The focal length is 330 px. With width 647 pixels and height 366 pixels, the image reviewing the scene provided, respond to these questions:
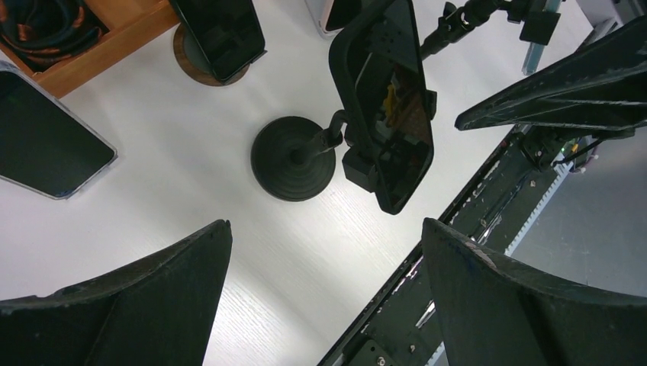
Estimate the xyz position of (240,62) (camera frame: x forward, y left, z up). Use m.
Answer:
(0.373, 0.100, 0.138)

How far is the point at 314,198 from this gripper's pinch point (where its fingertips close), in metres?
0.297

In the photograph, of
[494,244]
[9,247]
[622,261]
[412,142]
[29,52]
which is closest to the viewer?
[412,142]

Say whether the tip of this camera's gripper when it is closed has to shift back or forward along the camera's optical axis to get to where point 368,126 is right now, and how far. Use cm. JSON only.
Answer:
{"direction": "forward", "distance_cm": 5.3}

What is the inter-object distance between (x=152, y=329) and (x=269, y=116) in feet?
1.227

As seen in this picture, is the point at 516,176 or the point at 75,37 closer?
the point at 75,37

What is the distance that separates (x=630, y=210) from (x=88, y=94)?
0.941 m

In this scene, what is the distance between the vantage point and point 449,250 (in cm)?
11.3

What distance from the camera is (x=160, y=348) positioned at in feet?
0.282

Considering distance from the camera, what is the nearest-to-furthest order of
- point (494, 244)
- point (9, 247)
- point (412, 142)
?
point (412, 142) < point (9, 247) < point (494, 244)

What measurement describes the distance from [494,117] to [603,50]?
4.7cm

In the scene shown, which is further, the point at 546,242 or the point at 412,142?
the point at 546,242

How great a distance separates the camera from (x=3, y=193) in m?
0.335

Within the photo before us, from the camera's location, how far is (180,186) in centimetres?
39.1

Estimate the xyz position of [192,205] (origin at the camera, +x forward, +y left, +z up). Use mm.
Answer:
(394, 163, -26)

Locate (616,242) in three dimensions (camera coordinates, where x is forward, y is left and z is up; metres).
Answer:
(0.641, -0.566, -0.116)

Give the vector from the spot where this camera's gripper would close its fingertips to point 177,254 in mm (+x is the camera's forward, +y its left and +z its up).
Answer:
(-50, 44, -3)

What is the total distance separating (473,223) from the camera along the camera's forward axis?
53.0cm

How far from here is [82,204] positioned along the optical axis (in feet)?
1.170

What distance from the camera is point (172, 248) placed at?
10.5 cm

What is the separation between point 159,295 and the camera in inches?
3.35

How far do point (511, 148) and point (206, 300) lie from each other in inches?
23.08

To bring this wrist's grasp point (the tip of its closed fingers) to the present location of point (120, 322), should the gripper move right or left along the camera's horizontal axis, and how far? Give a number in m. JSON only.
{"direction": "left", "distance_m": 0.042}

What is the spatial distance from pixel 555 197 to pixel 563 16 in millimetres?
361

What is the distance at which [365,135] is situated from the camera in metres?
0.205

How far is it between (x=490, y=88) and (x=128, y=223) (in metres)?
0.578

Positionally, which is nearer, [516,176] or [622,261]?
[516,176]
